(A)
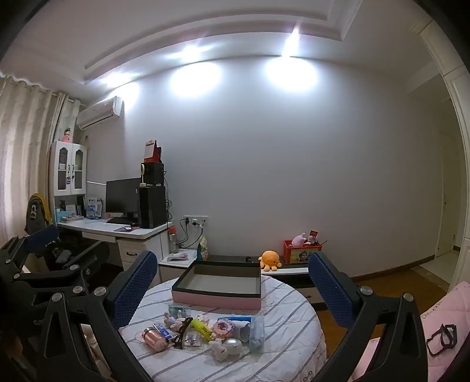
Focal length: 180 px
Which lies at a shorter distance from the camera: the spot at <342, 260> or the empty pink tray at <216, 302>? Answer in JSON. {"estimate": "empty pink tray at <216, 302>"}
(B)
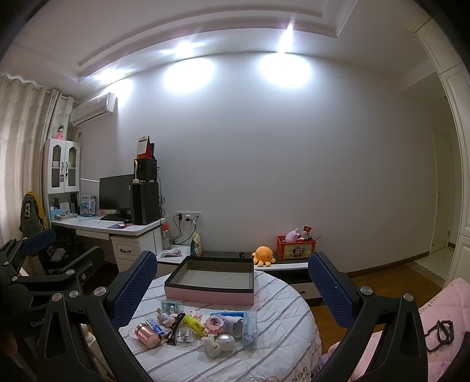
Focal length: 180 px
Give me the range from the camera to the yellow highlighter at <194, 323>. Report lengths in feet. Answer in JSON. {"estimate_ft": 1.2}
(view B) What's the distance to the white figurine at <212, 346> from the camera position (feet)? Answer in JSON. {"estimate_ft": 0.9}
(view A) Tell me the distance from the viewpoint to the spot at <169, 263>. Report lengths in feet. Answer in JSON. {"estimate_ft": 4.6}
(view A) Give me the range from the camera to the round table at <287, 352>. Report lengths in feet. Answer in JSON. {"estimate_ft": 0.9}
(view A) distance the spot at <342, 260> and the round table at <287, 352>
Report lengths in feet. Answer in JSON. {"estimate_ft": 5.5}
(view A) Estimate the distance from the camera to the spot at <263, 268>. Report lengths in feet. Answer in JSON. {"estimate_ft": 4.5}
